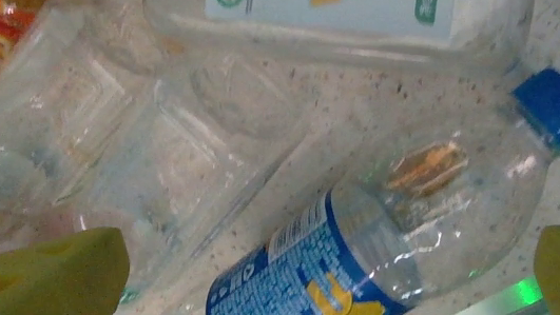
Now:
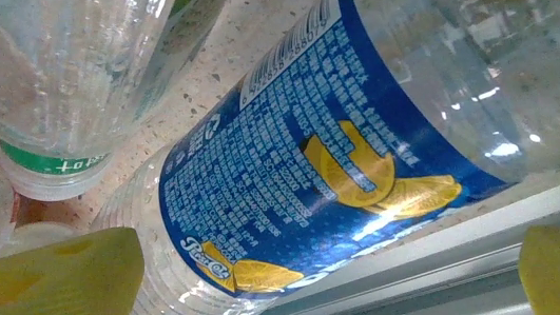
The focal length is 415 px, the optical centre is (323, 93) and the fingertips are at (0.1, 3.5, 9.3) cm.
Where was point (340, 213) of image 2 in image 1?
out of view
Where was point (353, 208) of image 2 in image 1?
out of view
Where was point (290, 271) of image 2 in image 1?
out of view
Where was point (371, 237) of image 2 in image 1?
out of view
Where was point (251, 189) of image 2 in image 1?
[273, 311]
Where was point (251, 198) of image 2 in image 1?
out of view
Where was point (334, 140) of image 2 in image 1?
[322, 283]
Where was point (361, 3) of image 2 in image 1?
[336, 211]
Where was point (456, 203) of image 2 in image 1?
out of view
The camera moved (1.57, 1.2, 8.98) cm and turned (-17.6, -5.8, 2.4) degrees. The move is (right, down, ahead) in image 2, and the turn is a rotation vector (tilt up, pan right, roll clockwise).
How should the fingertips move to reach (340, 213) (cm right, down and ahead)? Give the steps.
In image 1: out of view, so can't triangulate
Depth ≈ 8.1 cm
Right of the camera = (x − centre x) × depth ÷ focal length = (340 − 323) × 8.1 ÷ 415 = 0.3 cm
Down from the camera = (y − centre y) × depth ÷ focal length = (213 − 93) × 8.1 ÷ 415 = 2.3 cm
Offset = (right, down, depth) − fingertips = (0.3, 2.3, 8.1) − (0.1, 3.5, 9.3) = (0.2, -1.2, -1.2) cm
Is that point where the fingertips would close? maybe
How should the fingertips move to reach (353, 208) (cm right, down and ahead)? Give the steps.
In image 1: out of view, so can't triangulate
Depth ≈ 7.9 cm
Right of the camera = (x − centre x) × depth ÷ focal length = (353 − 323) × 7.9 ÷ 415 = 0.6 cm
Down from the camera = (y − centre y) × depth ÷ focal length = (208 − 93) × 7.9 ÷ 415 = 2.2 cm
Offset = (right, down, depth) − fingertips = (0.6, 2.2, 7.9) − (0.1, 3.5, 9.3) = (0.5, -1.3, -1.4) cm
Is that point where the fingertips would close? maybe
